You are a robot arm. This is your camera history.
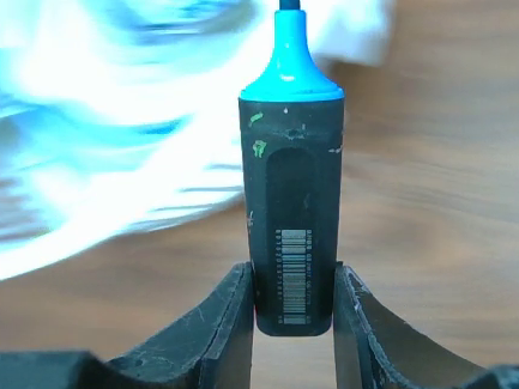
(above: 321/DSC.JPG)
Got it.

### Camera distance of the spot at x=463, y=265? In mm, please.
291 millimeters

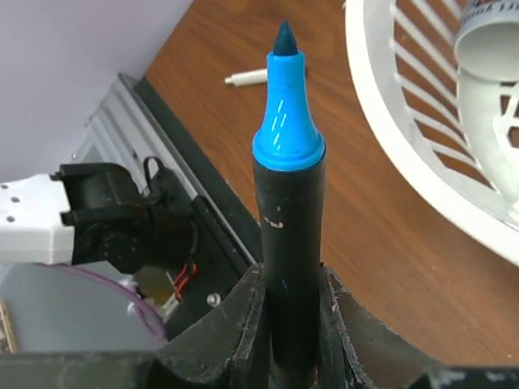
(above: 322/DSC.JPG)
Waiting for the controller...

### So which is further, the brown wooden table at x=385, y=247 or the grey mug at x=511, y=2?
the brown wooden table

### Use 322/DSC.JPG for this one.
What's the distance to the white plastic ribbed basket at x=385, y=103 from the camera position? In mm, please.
229 millimeters

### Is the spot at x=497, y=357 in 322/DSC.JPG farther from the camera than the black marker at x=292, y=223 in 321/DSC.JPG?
yes

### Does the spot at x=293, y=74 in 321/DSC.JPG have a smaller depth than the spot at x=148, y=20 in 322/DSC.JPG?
yes

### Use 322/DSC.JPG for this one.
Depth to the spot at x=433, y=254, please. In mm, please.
355 millimeters

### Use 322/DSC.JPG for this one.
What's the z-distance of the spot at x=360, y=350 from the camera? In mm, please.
78 millimeters

